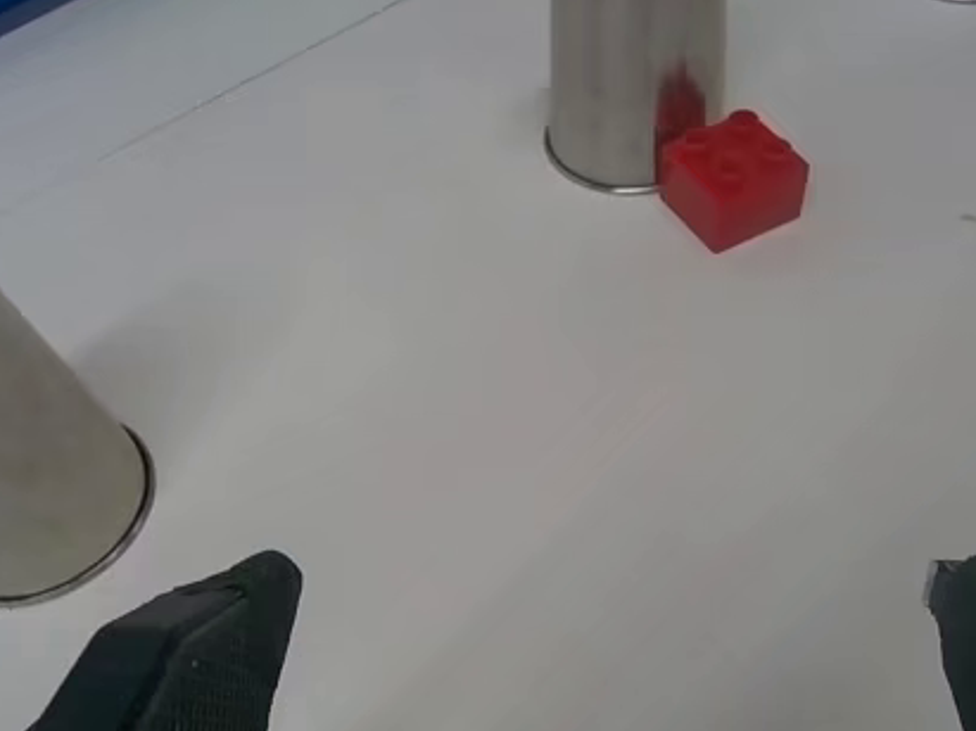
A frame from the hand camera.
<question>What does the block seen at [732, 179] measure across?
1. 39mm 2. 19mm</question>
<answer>1. 39mm</answer>
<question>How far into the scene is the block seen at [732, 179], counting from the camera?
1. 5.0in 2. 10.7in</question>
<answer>2. 10.7in</answer>
